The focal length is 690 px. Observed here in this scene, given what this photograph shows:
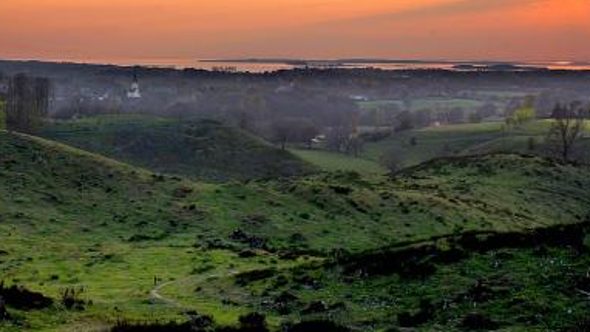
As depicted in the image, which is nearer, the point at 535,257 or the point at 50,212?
the point at 535,257

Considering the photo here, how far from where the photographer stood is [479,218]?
76359 mm

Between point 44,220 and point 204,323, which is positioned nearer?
point 204,323

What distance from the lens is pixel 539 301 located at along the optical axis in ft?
98.3

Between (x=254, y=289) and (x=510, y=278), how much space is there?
13969mm

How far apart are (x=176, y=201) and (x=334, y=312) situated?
45171 millimetres

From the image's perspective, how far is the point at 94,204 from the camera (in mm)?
71800

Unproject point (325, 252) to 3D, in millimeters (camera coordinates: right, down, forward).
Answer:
(2489, 7298, 58329)

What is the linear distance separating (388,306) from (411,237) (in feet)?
117

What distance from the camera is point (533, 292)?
102 feet

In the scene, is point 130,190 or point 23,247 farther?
point 130,190

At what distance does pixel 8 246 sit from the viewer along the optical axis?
5377 centimetres

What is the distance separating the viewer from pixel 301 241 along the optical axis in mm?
64120

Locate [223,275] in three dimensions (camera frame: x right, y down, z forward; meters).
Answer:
(-4.74, 7.23, 44.99)

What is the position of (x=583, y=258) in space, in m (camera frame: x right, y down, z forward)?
(13.41, 4.36, 33.59)

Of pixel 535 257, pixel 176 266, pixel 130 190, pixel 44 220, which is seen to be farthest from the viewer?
pixel 130 190

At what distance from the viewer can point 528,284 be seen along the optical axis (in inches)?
1262

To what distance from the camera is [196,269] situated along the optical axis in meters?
48.0

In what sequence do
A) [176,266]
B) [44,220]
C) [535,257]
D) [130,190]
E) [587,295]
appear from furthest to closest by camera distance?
[130,190], [44,220], [176,266], [535,257], [587,295]

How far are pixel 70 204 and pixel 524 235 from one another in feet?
159

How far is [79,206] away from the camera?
70.8 meters

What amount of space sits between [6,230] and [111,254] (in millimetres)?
12955

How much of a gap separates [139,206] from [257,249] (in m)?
19.6
